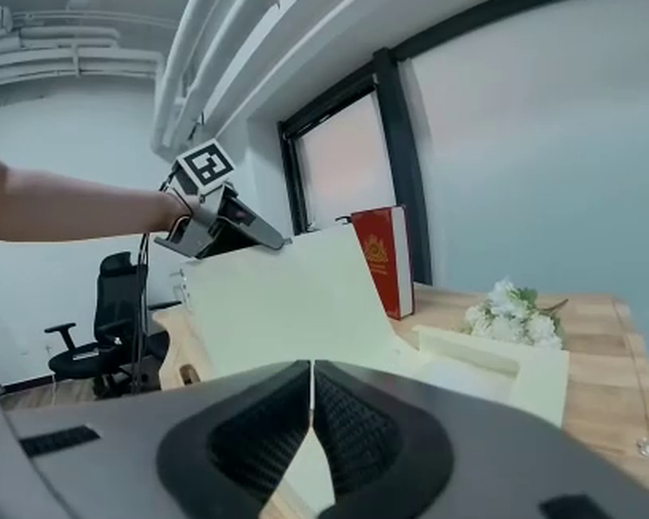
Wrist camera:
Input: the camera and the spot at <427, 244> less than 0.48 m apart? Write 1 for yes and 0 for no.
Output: 0
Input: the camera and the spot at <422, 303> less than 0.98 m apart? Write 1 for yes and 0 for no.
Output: 1
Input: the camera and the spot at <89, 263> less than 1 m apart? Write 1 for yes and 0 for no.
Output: 0
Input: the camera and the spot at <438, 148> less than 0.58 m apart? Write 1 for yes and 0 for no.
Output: 0
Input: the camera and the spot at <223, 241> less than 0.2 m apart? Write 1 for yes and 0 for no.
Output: 0
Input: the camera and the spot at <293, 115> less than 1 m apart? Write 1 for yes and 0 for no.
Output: 0
